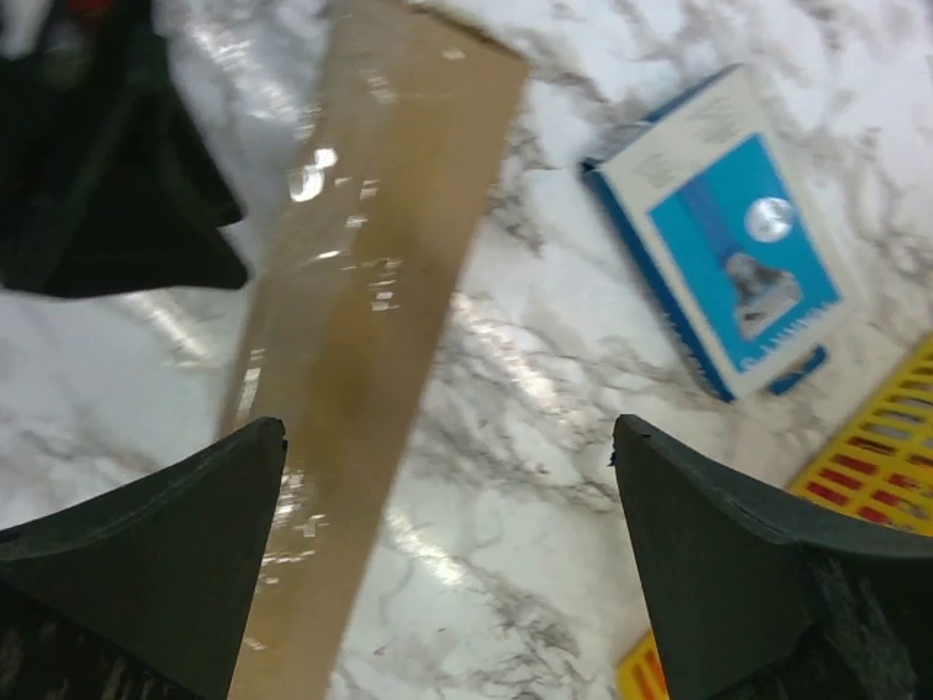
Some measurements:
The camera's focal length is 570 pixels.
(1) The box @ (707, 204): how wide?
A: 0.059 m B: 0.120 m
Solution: B: 0.120 m
